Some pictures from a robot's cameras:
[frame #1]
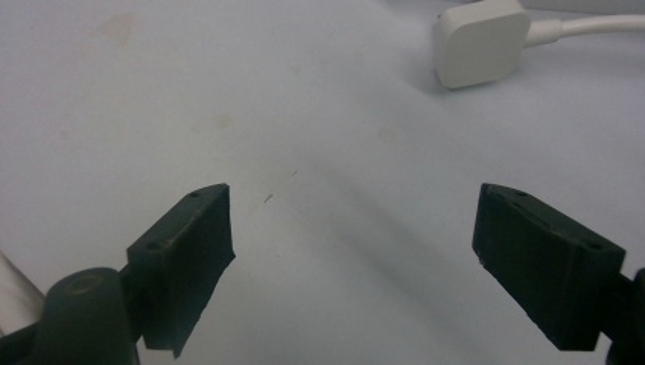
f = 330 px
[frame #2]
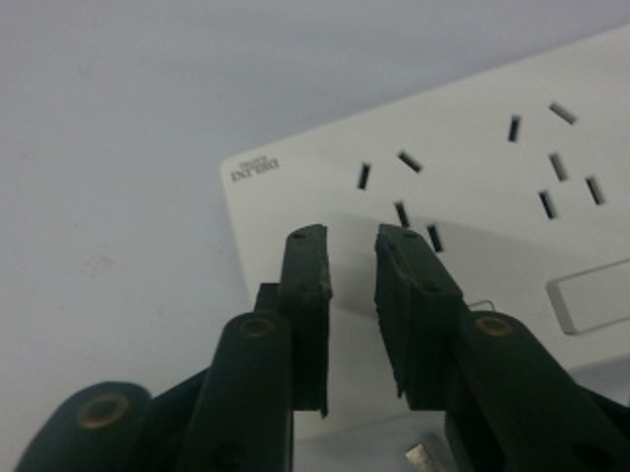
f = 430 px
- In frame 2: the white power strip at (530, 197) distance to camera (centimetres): 11.5
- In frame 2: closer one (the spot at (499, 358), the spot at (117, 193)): spot at (499, 358)
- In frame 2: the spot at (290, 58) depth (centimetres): 16.3
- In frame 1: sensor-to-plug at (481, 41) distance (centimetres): 14.7
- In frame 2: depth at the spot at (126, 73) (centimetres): 17.4
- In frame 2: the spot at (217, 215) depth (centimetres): 15.6
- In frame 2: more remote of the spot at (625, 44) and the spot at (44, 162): spot at (44, 162)
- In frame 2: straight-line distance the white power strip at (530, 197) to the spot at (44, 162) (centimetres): 17.8
